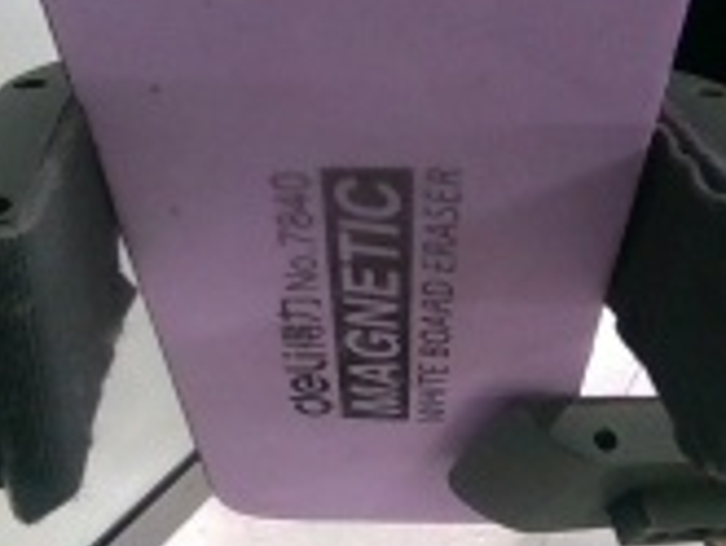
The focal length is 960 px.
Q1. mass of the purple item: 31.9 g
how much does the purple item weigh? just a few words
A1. 31.9 g

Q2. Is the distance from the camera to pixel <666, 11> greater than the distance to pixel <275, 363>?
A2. No

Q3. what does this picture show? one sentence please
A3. a purple deli magnetic whiteboard eraser seen up close between the dark fingers of a gripper.

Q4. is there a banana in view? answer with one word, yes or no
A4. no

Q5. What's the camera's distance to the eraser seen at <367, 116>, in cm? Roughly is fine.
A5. 9 cm

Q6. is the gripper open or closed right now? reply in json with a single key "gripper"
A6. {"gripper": "open"}

